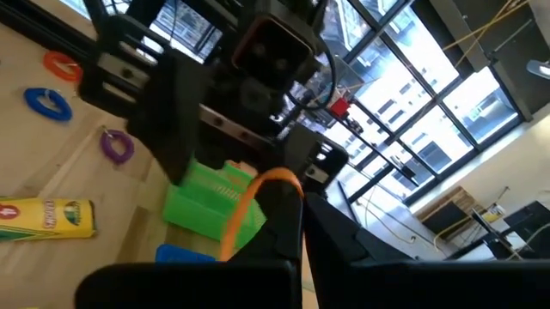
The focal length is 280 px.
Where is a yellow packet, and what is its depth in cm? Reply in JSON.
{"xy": [47, 217], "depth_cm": 24.7}
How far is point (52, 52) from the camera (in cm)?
41.7
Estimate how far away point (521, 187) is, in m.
4.402
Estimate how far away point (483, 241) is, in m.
3.200
